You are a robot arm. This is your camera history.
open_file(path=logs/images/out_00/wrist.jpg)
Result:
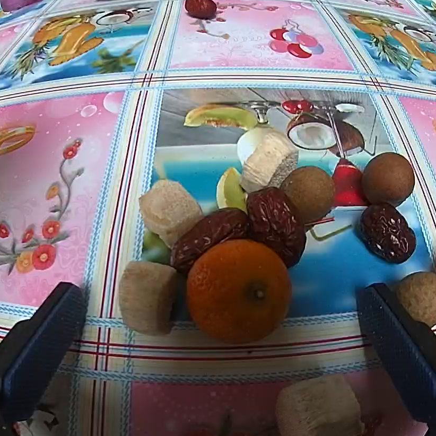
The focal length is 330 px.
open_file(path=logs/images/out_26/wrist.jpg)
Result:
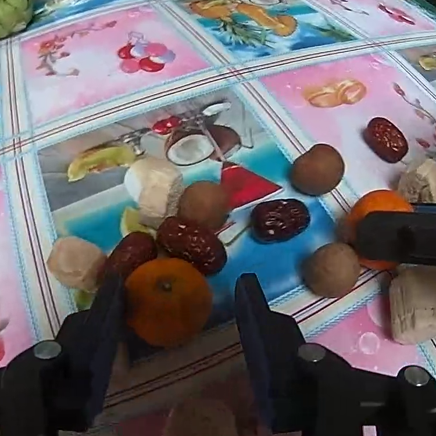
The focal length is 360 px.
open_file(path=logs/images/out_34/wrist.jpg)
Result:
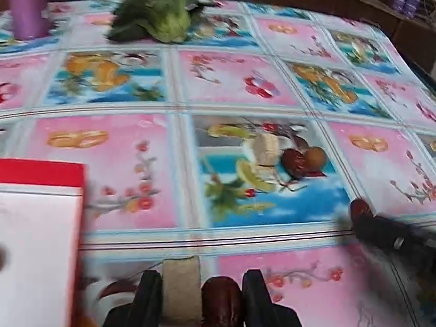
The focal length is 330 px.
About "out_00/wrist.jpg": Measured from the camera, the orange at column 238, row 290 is 9 cm away.
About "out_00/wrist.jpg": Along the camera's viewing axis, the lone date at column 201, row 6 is 23 cm out.
